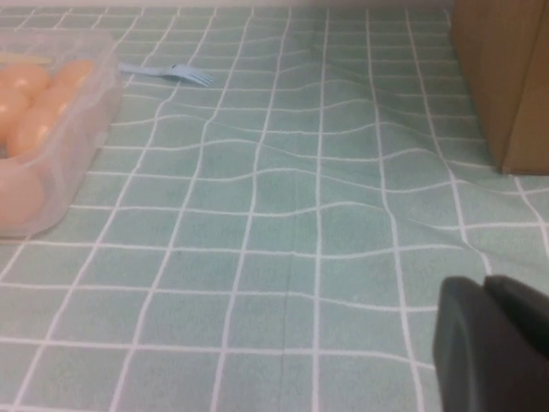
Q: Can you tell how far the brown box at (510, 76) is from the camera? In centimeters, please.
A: 40.5
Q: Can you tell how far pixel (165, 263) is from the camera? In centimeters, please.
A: 34.7
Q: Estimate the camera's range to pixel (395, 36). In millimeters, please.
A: 654
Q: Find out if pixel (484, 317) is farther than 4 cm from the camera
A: yes
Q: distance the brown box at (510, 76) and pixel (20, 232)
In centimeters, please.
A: 35.4
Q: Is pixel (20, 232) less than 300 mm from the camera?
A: no
